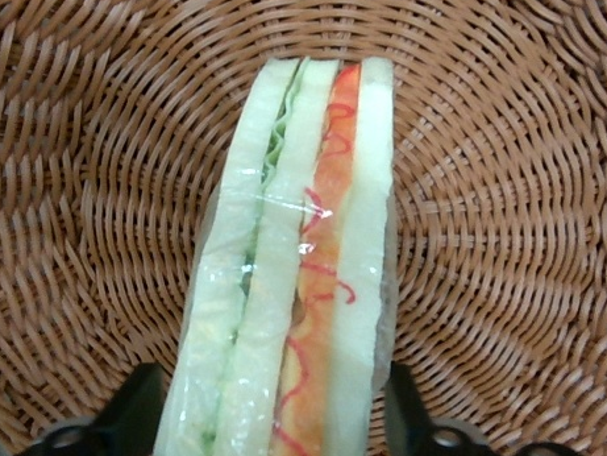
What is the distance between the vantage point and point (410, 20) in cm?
18.7

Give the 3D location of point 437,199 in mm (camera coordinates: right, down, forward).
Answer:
(54, -11, 202)

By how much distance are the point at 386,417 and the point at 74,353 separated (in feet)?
0.462

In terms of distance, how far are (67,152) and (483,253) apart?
0.175m

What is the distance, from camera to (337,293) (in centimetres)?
13.4

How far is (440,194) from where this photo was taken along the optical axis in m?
0.202

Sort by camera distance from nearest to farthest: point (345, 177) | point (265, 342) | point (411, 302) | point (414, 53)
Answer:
point (265, 342) < point (345, 177) < point (414, 53) < point (411, 302)

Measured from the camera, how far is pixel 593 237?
7.99 inches

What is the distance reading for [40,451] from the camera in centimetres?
10.9

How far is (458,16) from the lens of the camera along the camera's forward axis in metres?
0.188

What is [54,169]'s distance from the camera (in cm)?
20.7

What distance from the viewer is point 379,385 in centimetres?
13.3

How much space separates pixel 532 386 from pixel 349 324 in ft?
0.431

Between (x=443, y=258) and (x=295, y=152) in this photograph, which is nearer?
(x=295, y=152)

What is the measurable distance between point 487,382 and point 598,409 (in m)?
0.043

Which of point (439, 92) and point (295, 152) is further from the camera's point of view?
point (439, 92)

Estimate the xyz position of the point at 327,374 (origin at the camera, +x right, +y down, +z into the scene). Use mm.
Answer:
(6, 36, 125)

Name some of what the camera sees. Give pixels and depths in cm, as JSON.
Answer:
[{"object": "wicker basket", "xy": [549, 226], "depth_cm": 19.9}]
